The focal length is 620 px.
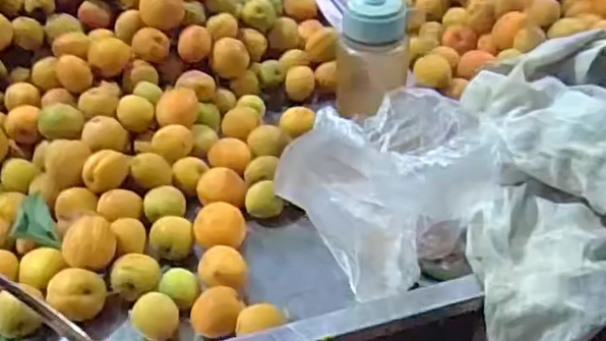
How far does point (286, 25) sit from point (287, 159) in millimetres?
447

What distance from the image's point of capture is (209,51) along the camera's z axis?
2.702 feet

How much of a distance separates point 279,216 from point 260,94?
0.231m

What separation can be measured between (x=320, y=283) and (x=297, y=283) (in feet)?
0.078

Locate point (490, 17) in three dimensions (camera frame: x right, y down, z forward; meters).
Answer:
(0.260, -0.211, 0.875)

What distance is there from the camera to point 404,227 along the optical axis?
1.807 feet

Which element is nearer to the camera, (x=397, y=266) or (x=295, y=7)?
(x=397, y=266)

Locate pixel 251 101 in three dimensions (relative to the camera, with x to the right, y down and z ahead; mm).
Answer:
(-68, -91, 835)

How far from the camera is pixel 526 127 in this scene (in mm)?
609

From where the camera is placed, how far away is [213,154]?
0.736m

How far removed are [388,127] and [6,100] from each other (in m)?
0.467

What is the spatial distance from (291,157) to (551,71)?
13.28 inches

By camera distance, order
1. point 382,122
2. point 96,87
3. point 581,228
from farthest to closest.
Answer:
1. point 96,87
2. point 382,122
3. point 581,228

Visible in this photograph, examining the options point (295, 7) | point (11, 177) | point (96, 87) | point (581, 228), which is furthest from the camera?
point (295, 7)

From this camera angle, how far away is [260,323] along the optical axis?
55.4 centimetres

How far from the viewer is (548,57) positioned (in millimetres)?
650

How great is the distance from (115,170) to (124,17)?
25.9 cm

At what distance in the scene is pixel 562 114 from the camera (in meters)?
0.589

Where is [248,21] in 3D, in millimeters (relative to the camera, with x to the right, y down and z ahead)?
(-77, -208, 889)

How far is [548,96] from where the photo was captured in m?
0.631

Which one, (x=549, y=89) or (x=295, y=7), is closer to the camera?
(x=549, y=89)

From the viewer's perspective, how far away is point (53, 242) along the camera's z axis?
614 millimetres

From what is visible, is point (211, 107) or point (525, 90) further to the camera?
point (211, 107)
